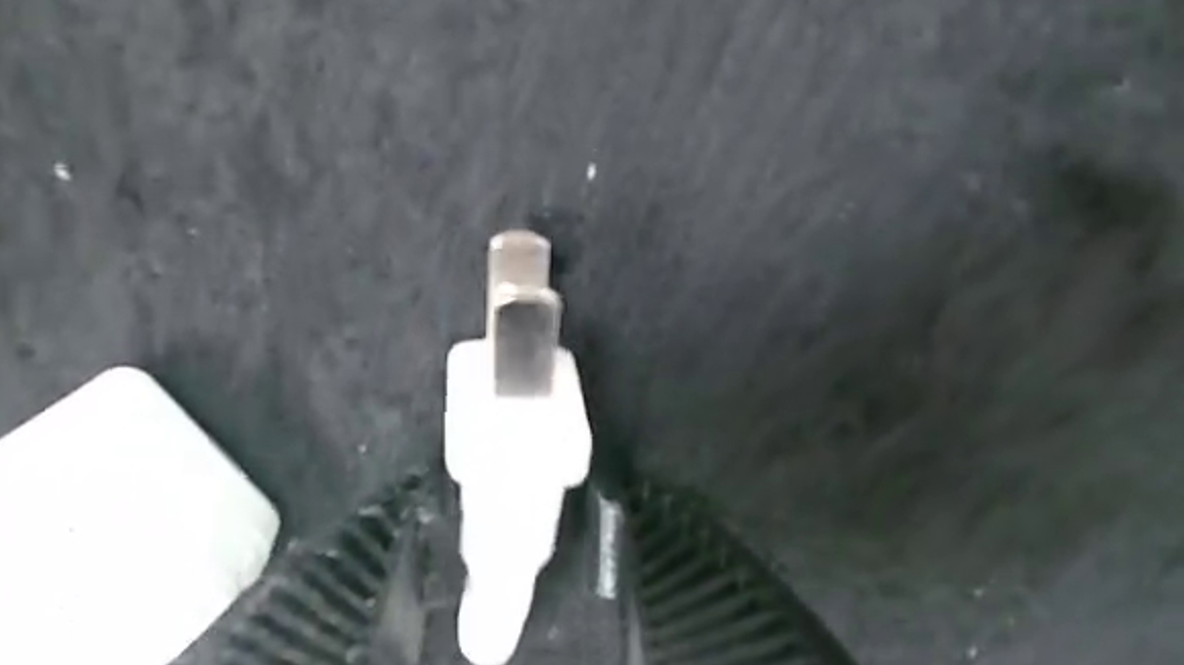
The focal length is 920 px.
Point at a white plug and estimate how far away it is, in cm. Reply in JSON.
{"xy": [519, 445], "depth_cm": 10.2}
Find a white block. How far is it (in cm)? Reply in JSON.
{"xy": [74, 553], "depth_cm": 10.4}
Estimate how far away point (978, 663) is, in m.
0.128
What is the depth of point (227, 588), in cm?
10.9
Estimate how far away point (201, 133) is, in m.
0.099
